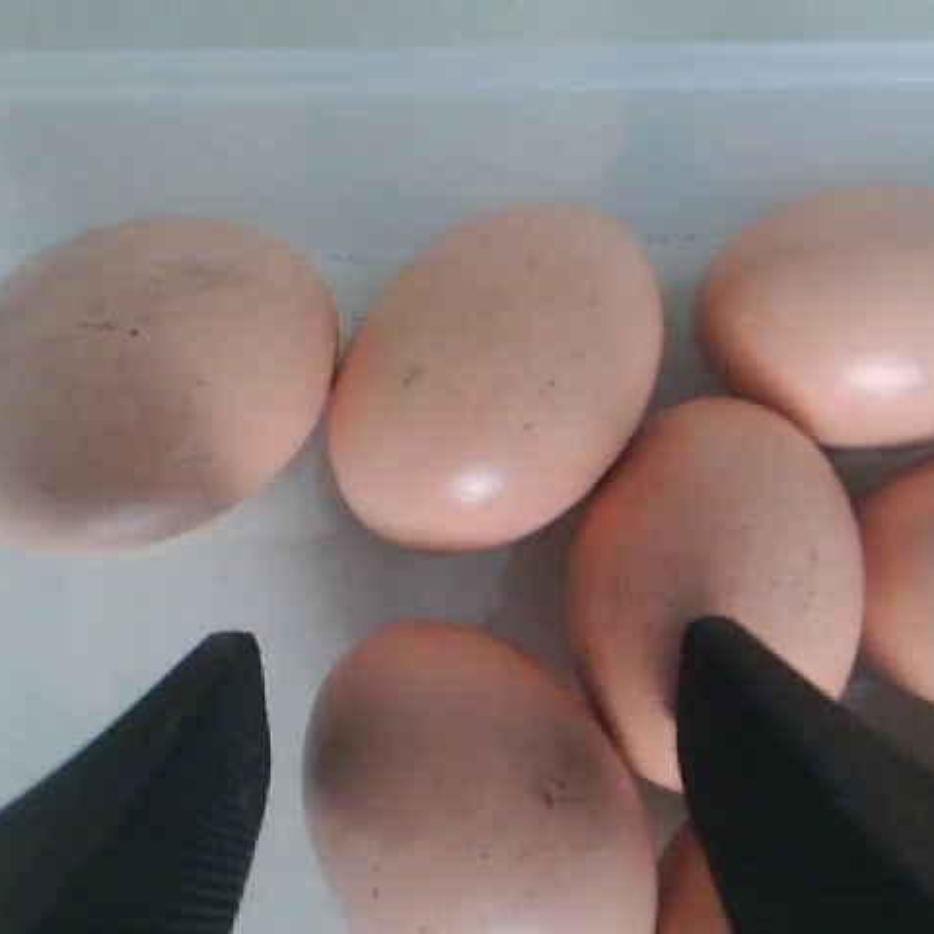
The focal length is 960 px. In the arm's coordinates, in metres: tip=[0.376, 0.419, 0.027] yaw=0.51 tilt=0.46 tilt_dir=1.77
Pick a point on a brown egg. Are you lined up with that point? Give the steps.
Brown egg: pixel (139, 378)
Going straight down, the gripper lands at: (470, 698)
Error right in the image ≈ -0.042 m
Error up in the image ≈ 0.038 m
Image right, in the arm's axes = (cos(yaw), sin(yaw)) = (cos(0.51), sin(0.51)) = (0.873, 0.488)
Image up, in the arm's axes = (-sin(yaw), cos(yaw)) = (-0.488, 0.873)
Move = error right * image right + error up * image up = -0.042 * (0.873, 0.488) + 0.038 * (-0.488, 0.873) = (-0.055, 0.013) m
Goal = tip + move = (0.376, 0.419) + (-0.055, 0.013) = (0.321, 0.432) m
Length of the move = sqrt((-0.055)^2 + 0.013^2) = 0.057 m
Lined up (within 0.02 m)? 0.057 >= 0.02, so no
